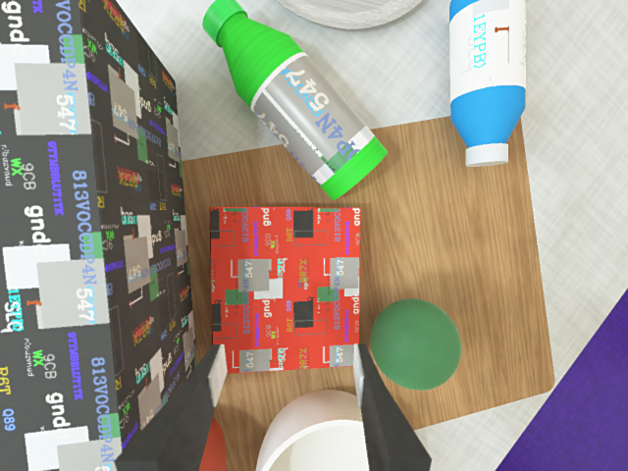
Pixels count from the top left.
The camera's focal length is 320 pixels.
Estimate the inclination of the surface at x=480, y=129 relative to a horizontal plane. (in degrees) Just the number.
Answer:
54
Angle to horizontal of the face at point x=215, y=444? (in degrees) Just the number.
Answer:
85
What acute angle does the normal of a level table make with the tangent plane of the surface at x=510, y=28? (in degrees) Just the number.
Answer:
89
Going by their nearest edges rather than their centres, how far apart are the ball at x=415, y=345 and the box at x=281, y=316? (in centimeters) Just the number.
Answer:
0.9
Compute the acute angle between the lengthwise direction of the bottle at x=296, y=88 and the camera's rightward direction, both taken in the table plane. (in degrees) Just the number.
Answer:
47
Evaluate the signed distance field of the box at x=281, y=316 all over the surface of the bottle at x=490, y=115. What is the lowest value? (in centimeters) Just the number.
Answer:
9.5
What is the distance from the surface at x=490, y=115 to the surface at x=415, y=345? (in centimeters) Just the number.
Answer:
17.5
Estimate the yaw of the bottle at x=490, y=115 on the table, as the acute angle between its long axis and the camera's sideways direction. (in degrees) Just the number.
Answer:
88
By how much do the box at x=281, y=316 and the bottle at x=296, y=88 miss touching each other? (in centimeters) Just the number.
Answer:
0.5
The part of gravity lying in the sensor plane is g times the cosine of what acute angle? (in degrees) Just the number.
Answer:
82
